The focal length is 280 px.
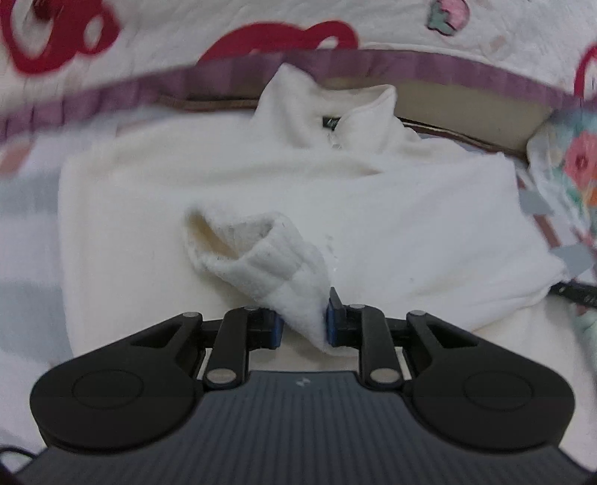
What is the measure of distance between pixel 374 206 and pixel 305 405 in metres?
0.184

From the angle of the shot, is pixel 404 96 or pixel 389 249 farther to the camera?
pixel 404 96

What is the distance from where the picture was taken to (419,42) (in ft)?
0.892

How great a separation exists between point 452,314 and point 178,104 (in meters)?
0.369

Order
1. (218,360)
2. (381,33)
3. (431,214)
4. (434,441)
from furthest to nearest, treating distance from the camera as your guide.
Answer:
(381,33) > (431,214) > (218,360) > (434,441)

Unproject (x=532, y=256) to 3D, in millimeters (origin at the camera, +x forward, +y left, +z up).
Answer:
(233, -264, -26)

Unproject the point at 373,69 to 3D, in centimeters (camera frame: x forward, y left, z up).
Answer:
(30.5, -9.3, 21.3)

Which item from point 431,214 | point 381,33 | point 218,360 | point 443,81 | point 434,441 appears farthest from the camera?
point 443,81

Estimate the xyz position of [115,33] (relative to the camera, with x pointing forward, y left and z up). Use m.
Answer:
(0.206, 0.224, 0.241)

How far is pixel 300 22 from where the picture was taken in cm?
25.0

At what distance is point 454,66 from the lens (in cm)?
29.4

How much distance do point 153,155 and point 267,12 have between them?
0.665 feet

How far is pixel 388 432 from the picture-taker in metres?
0.042

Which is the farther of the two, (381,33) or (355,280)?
(381,33)

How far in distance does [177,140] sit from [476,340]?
0.869 feet

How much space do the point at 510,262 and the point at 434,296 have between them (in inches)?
4.77

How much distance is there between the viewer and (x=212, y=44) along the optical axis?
25.4cm

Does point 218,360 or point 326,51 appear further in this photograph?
point 326,51

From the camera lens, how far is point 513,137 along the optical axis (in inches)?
16.66

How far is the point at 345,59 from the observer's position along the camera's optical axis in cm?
29.1

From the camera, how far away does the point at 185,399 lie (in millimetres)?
49

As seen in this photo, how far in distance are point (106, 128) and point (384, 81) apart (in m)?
0.366

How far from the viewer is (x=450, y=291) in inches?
7.24
